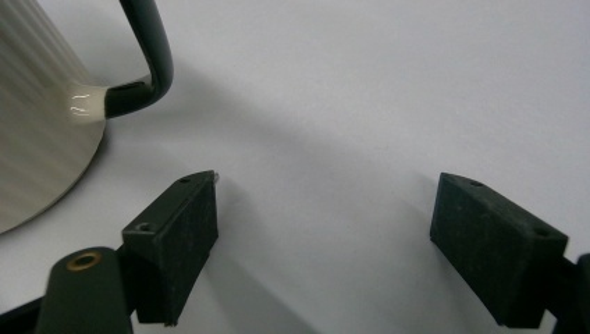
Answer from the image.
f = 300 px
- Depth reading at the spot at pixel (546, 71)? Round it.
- around 14 cm
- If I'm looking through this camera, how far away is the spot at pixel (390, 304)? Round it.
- around 9 cm
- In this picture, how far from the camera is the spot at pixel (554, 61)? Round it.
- around 14 cm
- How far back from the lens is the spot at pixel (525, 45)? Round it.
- around 15 cm
